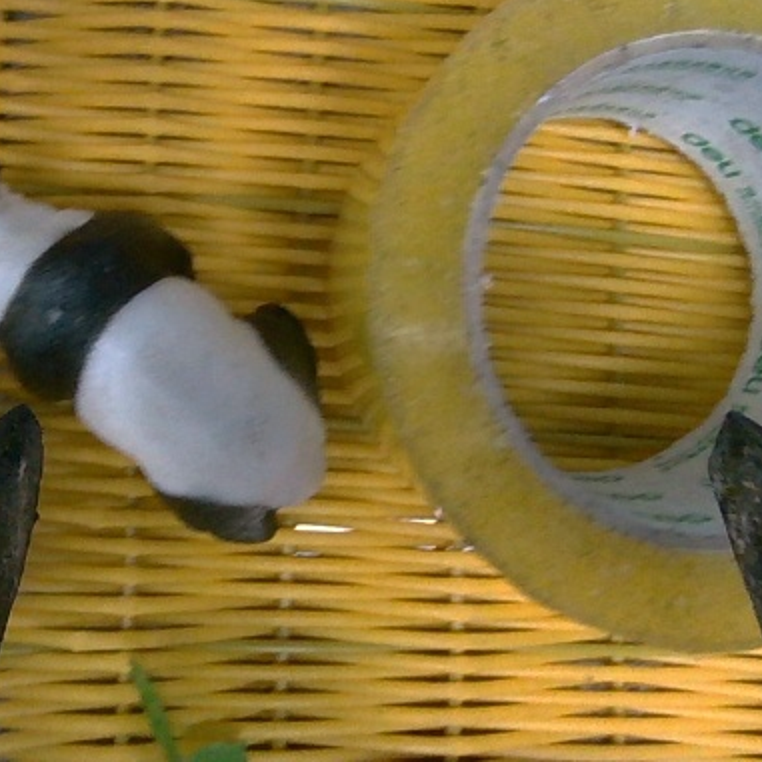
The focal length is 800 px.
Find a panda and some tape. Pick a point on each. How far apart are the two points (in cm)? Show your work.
Panda: at (99, 313), depth ≈ 11.7 cm
Tape: at (751, 53), depth ≈ 12.5 cm
Gap in the image plane ≈ 10.9 cm
Depth gap = 12.5 - 11.7 = 0.8 cm
Distance = sqrt(gap in the image plane^2 + depth gap^2) = sqrt(10.9^2 + 0.8^2) = 10.9 cm
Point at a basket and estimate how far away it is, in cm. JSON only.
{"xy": [191, 23], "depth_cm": 16.4}
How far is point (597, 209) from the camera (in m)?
0.172
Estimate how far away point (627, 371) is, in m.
0.171
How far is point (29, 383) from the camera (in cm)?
12.3
